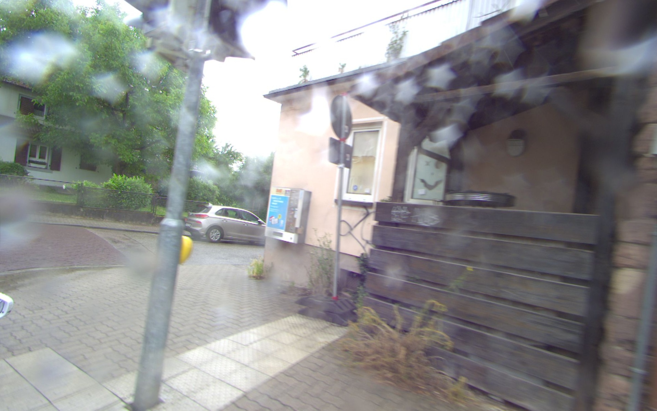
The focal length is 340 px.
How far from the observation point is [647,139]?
2.21m

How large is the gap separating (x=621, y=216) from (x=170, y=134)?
22695 mm

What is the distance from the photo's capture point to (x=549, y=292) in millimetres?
2498

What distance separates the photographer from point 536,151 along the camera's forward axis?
4.17m

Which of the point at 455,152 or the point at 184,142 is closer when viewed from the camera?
the point at 455,152

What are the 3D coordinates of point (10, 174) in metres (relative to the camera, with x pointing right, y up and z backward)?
(-16.41, 2.00, -17.35)

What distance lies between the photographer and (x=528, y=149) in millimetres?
4207

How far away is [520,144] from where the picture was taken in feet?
13.8

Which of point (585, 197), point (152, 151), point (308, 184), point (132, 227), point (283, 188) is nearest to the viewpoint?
point (585, 197)

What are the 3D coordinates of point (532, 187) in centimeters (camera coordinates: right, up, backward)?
(250, 33, -418)

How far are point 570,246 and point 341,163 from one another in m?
2.81

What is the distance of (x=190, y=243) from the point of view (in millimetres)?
11875

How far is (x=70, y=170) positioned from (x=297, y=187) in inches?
876

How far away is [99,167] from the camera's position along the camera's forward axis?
2351cm

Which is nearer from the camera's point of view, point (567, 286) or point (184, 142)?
point (567, 286)

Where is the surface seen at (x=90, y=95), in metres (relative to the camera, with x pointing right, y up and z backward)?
(-11.17, 5.37, -15.76)

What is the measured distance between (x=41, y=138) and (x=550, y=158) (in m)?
23.9

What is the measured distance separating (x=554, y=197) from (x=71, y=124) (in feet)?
77.7

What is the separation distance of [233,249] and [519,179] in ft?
32.5

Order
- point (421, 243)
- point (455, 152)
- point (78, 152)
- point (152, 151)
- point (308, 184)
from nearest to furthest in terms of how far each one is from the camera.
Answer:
point (421, 243) → point (455, 152) → point (308, 184) → point (78, 152) → point (152, 151)

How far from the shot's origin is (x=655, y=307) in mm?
2055

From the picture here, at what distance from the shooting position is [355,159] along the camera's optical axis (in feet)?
19.7

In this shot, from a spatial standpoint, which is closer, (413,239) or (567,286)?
(567,286)
